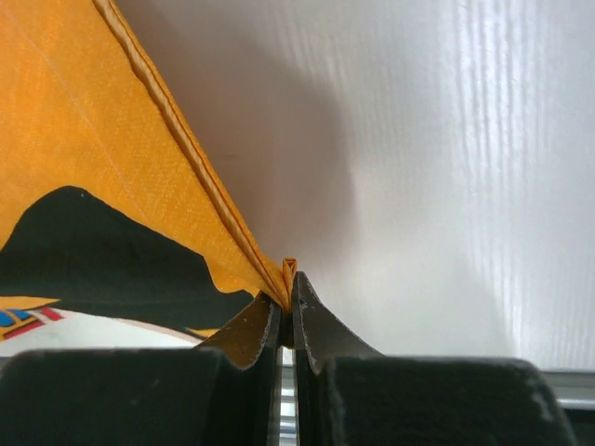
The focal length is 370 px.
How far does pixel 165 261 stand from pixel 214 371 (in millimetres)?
204

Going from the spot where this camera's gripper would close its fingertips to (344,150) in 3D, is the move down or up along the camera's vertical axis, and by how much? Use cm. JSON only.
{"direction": "up", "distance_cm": 5.9}

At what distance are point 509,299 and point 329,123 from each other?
0.146 metres

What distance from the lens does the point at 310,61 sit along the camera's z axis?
0.165m

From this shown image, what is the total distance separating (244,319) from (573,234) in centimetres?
17.7

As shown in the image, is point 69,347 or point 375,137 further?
point 69,347

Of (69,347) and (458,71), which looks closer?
(458,71)

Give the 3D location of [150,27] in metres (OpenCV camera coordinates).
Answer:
(-0.069, -0.094, 0.170)

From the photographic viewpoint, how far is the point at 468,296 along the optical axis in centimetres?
21.7

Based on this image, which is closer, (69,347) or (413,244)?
(413,244)

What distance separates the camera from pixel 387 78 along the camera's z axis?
0.531 ft

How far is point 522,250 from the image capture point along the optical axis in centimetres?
19.2

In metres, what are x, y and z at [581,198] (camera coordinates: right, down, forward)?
(0.135, -0.013, 0.171)

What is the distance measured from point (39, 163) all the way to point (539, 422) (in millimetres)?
260

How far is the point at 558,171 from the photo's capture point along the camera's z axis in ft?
0.546

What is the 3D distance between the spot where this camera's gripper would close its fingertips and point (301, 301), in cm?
4.3

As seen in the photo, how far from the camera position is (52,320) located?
0.329 metres

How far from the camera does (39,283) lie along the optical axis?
24.9 cm

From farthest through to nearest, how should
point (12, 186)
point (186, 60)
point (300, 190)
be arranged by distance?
point (12, 186)
point (300, 190)
point (186, 60)

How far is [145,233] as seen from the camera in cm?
21.7

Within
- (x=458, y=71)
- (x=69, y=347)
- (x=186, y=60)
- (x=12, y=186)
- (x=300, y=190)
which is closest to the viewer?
(x=458, y=71)

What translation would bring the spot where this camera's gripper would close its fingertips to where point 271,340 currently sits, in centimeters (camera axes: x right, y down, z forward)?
(-0.2, 0.5, -6.8)

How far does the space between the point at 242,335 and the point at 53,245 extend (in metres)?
0.216

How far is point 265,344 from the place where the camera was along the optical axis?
0.077 metres

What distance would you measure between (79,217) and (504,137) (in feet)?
0.785

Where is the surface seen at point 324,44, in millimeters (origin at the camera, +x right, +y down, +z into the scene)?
(12, -80, 160)

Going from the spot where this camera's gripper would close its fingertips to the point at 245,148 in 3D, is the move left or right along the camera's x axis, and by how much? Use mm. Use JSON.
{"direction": "left", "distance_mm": 24}
